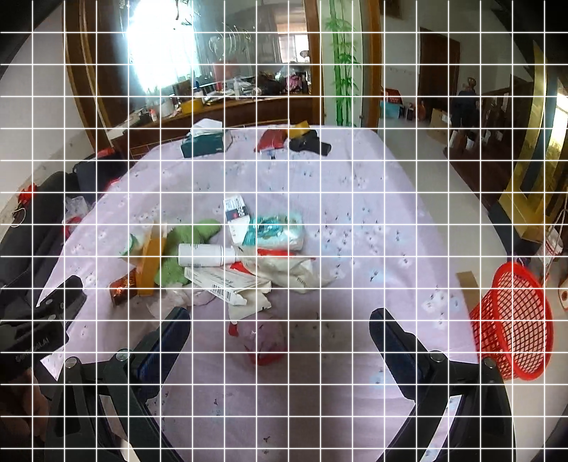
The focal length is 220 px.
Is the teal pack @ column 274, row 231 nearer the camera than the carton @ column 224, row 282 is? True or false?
false
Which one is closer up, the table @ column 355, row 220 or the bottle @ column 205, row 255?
the bottle
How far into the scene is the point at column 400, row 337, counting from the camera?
7.8 cm
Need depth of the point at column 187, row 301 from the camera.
25.4 cm
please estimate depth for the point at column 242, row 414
17.4 cm
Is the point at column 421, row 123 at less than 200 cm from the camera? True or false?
false
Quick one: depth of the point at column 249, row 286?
21.8 cm
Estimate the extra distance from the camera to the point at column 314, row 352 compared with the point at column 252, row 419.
4.8 cm
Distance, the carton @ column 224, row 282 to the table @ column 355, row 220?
23.7 cm
